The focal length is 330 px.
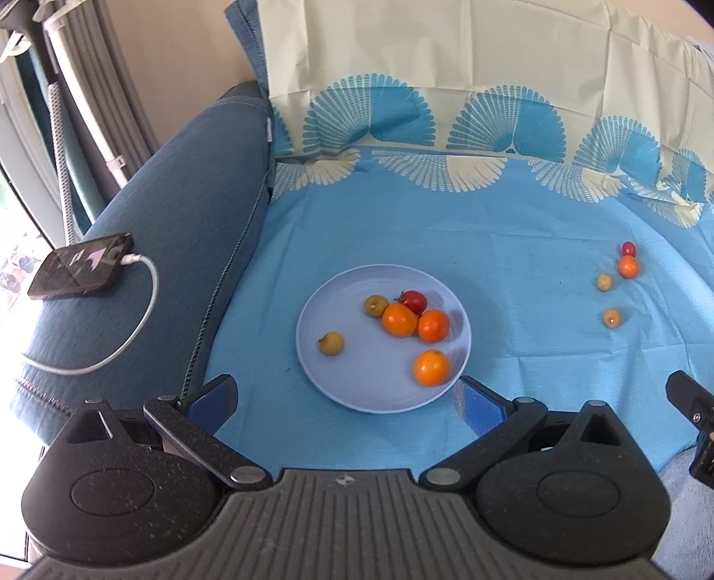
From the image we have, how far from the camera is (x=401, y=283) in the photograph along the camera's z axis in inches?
16.64

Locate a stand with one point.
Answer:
[80, 89]

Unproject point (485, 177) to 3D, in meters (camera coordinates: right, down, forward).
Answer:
(0.261, -0.232, 0.567)

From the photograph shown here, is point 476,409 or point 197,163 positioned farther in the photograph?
point 197,163

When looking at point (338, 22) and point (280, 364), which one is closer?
point (280, 364)

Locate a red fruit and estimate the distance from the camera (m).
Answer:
[414,301], 0.391 m

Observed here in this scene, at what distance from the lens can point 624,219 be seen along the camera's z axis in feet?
1.52

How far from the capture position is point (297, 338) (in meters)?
0.37

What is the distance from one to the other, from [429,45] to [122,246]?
59.2cm

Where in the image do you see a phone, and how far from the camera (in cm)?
(80, 266), 27.0 cm

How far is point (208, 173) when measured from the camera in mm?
428

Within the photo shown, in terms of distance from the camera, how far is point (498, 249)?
1.520 feet

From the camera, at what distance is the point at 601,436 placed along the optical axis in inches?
2.79

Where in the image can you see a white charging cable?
(134, 330)

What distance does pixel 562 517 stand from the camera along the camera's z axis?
0.04m

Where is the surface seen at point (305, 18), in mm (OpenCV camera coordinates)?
(-80, -522, 449)

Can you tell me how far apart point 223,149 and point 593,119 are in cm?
74.7

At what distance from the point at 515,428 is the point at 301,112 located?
0.64 meters

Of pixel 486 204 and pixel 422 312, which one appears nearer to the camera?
pixel 422 312

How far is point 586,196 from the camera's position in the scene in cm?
51.4

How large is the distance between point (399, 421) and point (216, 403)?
25.1 centimetres

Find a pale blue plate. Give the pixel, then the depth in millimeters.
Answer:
(321, 379), 348 millimeters
